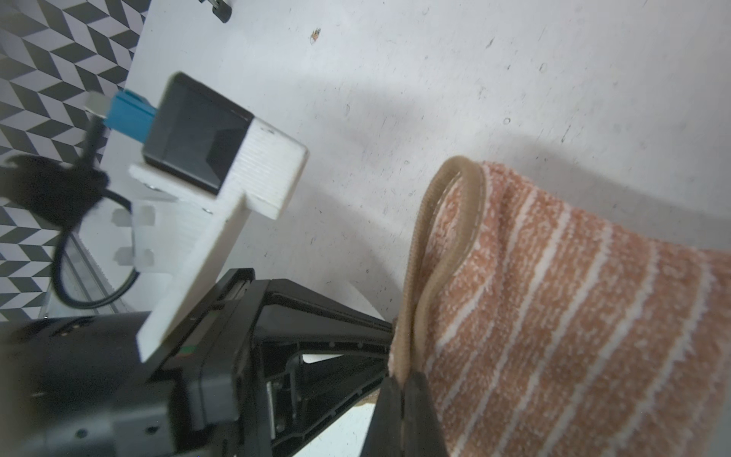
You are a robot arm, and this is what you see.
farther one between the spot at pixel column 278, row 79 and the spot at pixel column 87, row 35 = The spot at pixel column 87, row 35.
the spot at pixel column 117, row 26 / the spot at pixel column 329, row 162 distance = 37.6 centimeters.
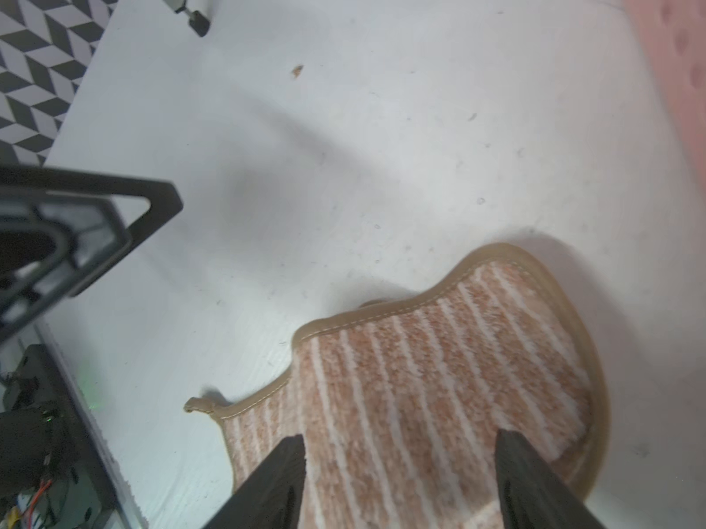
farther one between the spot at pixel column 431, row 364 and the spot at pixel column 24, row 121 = The spot at pixel column 24, row 121.
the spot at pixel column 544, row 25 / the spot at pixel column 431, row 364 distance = 17.2 centimeters.
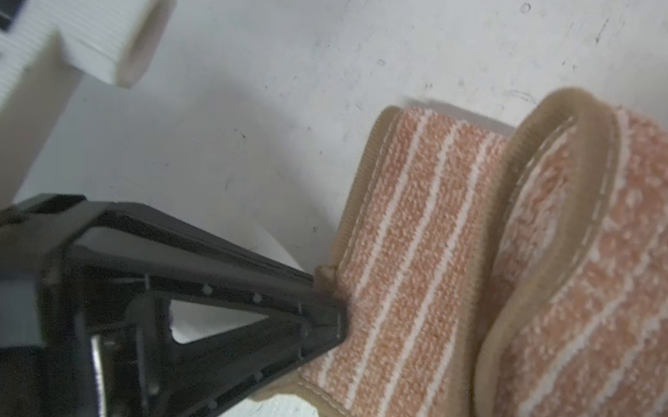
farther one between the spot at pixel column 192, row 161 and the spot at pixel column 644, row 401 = The spot at pixel column 192, row 161.
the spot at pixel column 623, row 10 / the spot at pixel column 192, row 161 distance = 18.3 centimeters.
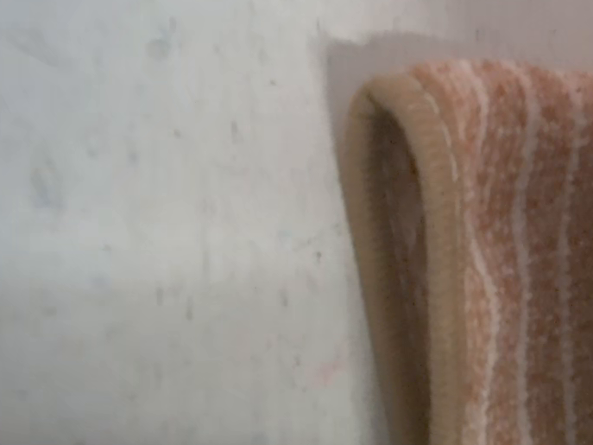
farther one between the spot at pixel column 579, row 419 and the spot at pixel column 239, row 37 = The spot at pixel column 579, row 419.
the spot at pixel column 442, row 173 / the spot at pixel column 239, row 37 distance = 3.0 centimeters.
